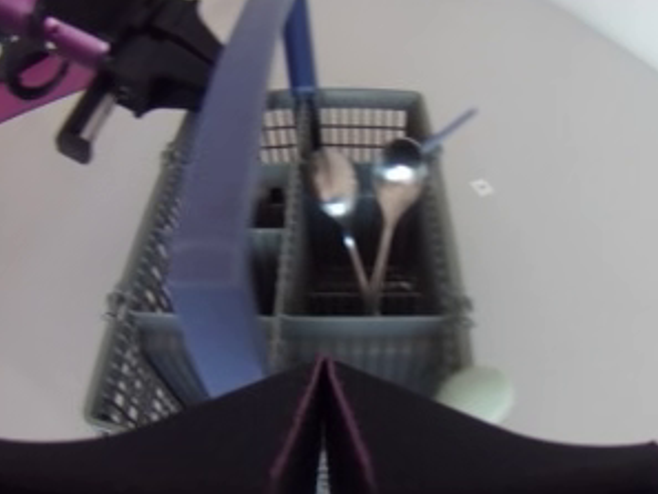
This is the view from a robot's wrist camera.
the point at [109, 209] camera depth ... 0.42 m
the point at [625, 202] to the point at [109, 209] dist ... 0.46 m
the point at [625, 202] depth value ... 0.39 m
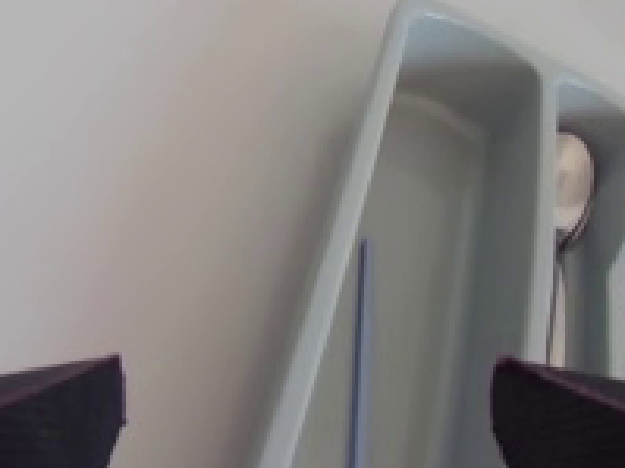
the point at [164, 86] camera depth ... 0.34 m
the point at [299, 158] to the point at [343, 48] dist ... 0.10 m
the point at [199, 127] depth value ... 0.33 m
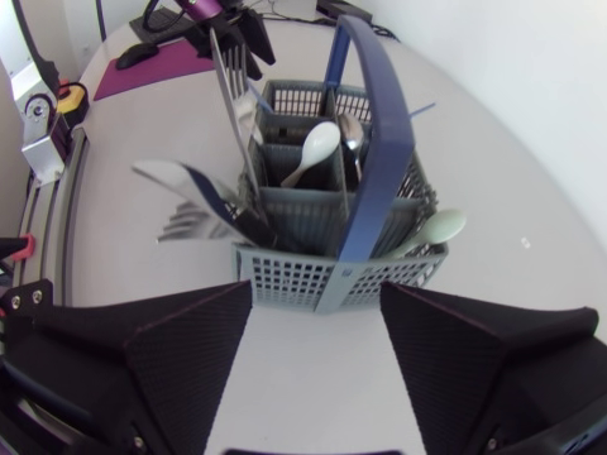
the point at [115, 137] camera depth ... 0.39 m
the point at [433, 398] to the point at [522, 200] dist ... 0.50 m
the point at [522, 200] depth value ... 0.41 m
